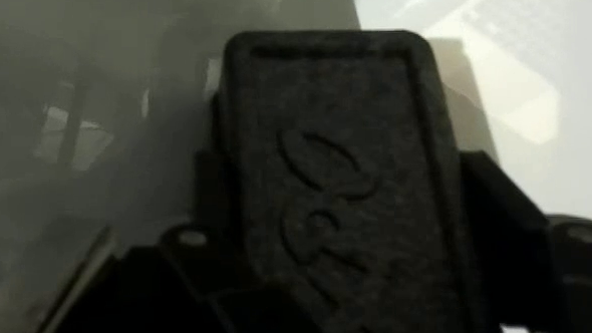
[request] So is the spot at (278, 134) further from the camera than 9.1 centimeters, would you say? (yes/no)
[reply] Yes.
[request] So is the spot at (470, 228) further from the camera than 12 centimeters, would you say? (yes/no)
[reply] Yes.
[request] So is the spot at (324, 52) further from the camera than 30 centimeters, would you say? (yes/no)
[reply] No.
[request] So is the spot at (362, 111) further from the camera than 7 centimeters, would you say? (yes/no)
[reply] Yes.
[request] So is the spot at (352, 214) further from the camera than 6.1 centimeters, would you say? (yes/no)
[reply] Yes.
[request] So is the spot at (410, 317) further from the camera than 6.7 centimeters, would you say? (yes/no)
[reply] Yes.
